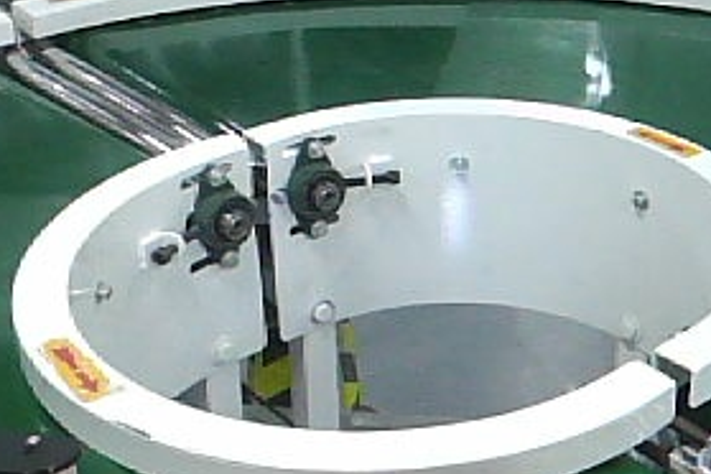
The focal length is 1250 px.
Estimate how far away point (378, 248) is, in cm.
134.6
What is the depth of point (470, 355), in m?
2.348
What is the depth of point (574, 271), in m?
1.325
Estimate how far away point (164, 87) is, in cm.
147.2
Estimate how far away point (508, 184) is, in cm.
131.4
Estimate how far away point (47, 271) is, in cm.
99.1
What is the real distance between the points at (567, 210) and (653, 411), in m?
0.489
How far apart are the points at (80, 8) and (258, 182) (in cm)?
55.9
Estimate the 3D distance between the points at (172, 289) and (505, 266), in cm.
36.7
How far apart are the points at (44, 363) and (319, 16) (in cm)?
95.9
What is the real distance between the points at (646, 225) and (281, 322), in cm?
39.4
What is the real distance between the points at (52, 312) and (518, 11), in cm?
97.9
